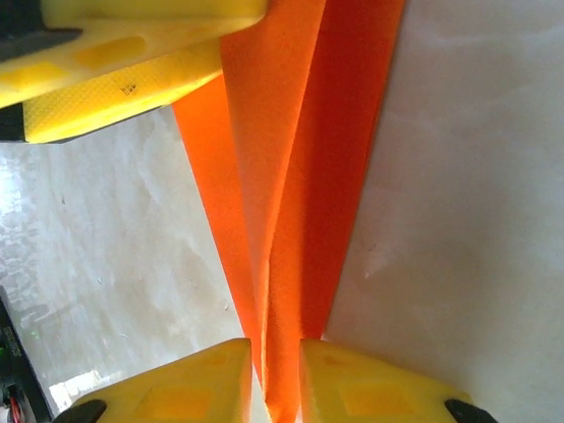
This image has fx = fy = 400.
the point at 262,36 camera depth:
8 cm
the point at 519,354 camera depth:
7 cm
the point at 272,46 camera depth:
8 cm
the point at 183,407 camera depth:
7 cm
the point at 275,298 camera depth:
10 cm
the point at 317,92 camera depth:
8 cm
